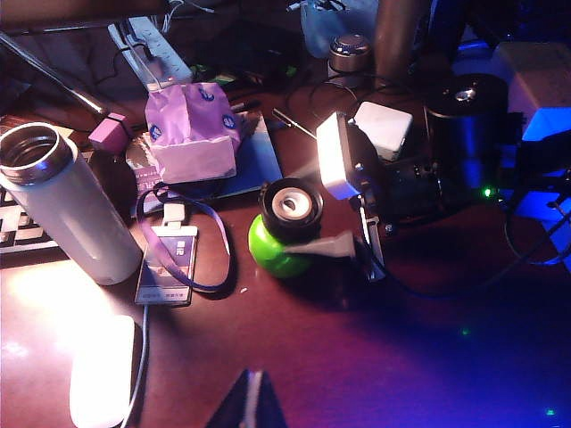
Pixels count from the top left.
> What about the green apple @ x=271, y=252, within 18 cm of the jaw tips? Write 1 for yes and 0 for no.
0
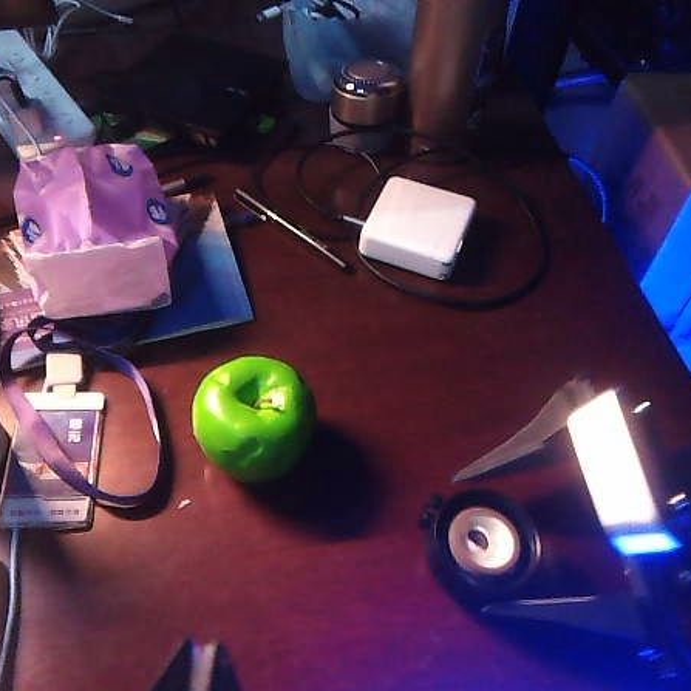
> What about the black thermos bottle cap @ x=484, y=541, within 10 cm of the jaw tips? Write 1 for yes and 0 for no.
0
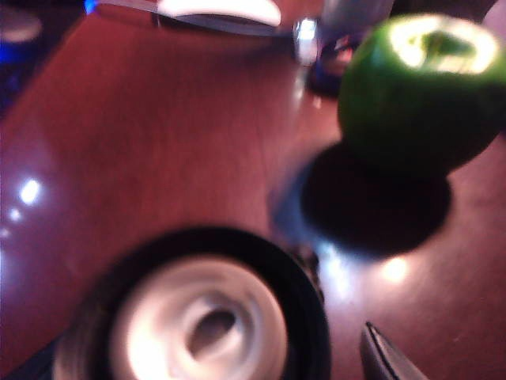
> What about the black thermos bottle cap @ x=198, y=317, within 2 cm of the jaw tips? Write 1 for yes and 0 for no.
1
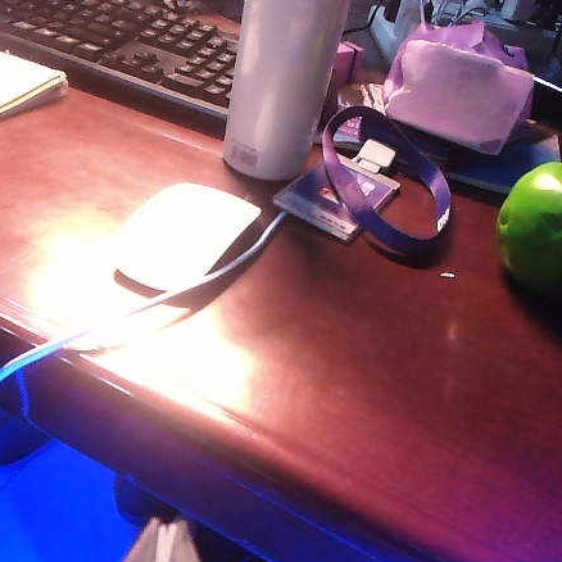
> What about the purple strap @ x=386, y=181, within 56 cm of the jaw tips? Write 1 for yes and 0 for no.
1
